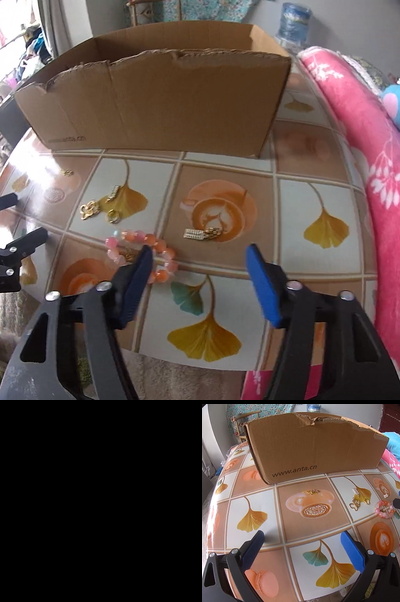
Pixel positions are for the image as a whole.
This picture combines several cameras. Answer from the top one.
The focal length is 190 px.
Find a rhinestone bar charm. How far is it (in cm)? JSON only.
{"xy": [200, 234], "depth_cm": 15.4}
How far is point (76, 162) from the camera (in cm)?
19.4
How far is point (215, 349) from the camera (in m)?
0.109
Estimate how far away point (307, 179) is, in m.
0.177
